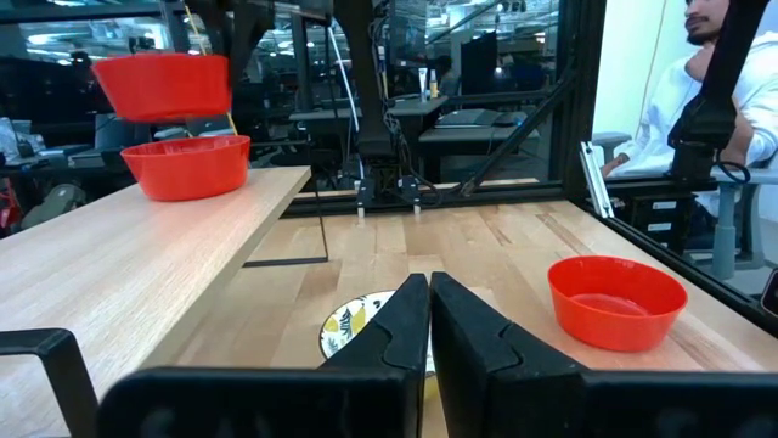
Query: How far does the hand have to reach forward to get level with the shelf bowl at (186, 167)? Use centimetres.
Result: ~26.0 centimetres
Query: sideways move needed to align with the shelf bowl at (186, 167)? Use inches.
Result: Left 7.9 inches
